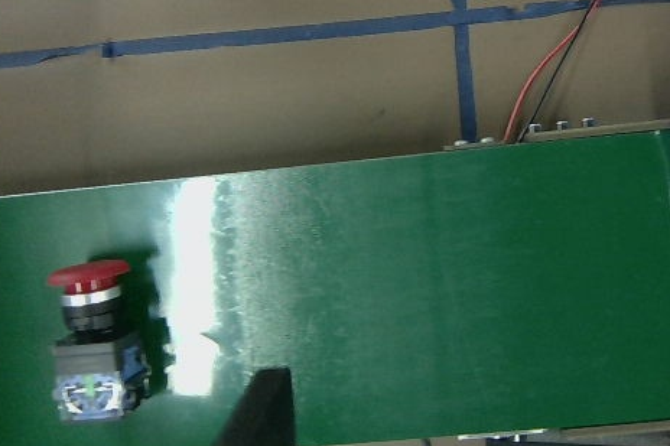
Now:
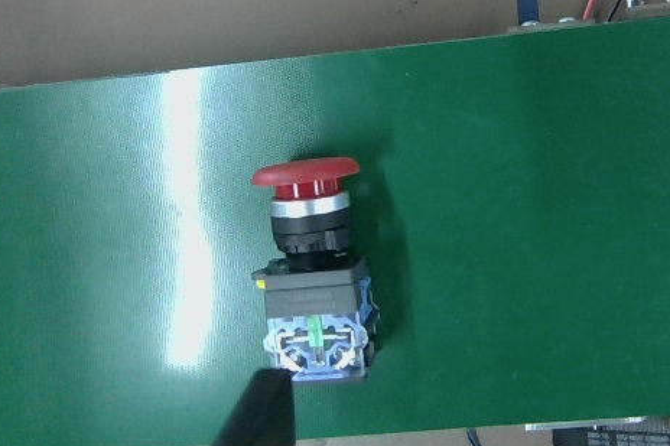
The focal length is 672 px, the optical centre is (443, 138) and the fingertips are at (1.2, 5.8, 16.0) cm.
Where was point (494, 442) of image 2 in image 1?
out of view
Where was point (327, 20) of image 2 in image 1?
[315, 126]
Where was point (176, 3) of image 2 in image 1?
[200, 113]
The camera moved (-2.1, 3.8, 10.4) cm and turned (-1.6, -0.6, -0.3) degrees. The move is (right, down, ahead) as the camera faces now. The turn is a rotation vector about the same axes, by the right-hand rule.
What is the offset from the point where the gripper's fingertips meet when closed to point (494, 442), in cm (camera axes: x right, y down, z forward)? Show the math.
In image 1: out of view, so can't triangulate
Depth by eye ~ 33.4 cm
Right of the camera = (x - centre x) * depth / focal length = (494 - 443) * 33.4 / 672 = 2.5 cm
Down from the camera = (y - centre y) * depth / focal length = (442 - 138) * 33.4 / 672 = 15.1 cm
Offset = (right, down, depth) - fingertips = (2.5, 15.1, 33.4) - (1.2, 5.8, 16.0) = (1.3, 9.3, 17.4) cm
Would closing now pinch that exact spot? no
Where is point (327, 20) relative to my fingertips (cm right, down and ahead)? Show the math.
In image 1: (315, 126)
Lens distortion: small
Without the rotation = (315, 126) rotated by (1.6, 0.6, 0.3) degrees = (322, 107)
Shift in y = 107 - 20 = 87 px
Pixels from centre = 107 - 138 = -31 px
Depth = (focal length * move down - pixels from centre * move ahead) / shift = (672 * 3.8 - (-31) * 10.4) / 87 = (2553.6 - (-322.4)) / 87 = 2876 / 87 = 33.1 cm
Right of the camera = (x - centre x) * depth / focal length = (327 - 443) * 33.1 / 672 = -5.7 cm
Down from the camera = (y - centre y) * depth / focal length = (20 - 138) * 33.1 / 672 = -5.8 cm
Offset = (right, down, depth) - fingertips = (-5.7, -5.8, 33.1) - (1.2, 5.8, 16.0) = (-6.9, -11.6, 17.1) cm
Would closing now pinch that exact spot? no
